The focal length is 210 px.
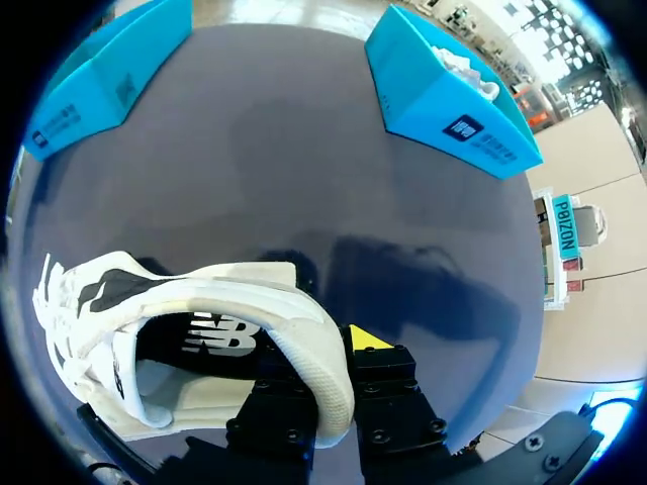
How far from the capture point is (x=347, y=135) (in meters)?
0.254

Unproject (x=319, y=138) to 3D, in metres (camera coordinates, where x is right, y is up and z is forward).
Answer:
(-0.022, 0.136, 0.240)

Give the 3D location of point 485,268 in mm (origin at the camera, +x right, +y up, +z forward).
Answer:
(267, -36, 316)

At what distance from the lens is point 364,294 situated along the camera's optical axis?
22.9 centimetres

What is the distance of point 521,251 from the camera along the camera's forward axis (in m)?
0.391

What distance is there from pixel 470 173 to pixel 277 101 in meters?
0.366

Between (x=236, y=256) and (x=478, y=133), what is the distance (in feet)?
1.254

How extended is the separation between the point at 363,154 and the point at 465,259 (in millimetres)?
224

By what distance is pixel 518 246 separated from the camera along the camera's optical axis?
0.386 meters

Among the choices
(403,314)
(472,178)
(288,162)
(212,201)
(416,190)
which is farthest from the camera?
(472,178)

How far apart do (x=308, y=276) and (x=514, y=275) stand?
18.01 inches

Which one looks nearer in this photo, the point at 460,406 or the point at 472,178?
the point at 460,406

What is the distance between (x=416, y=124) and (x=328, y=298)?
10.49 inches

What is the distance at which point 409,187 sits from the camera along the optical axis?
275mm

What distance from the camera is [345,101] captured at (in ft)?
0.867

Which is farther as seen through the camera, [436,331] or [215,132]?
[436,331]

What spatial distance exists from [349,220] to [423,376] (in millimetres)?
234

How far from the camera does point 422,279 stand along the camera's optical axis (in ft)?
0.851

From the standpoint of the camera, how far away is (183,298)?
0.238 ft

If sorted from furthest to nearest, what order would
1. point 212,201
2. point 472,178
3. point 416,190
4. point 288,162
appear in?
point 472,178, point 416,190, point 288,162, point 212,201

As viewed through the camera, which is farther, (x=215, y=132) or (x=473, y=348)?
(x=473, y=348)

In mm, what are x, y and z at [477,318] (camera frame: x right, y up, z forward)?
(239, -120, 293)

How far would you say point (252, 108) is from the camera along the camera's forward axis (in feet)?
0.704
